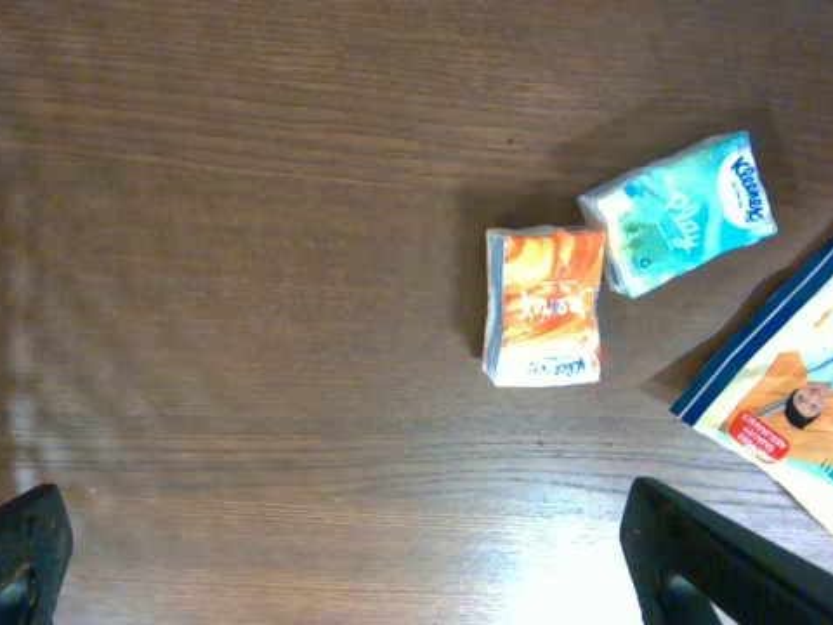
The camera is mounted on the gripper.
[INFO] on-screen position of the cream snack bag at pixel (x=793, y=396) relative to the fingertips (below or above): above
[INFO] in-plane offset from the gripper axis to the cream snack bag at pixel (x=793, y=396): 22 cm right, 9 cm down
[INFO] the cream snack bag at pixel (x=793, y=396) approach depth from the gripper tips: 16 cm
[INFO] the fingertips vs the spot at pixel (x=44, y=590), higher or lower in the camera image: higher
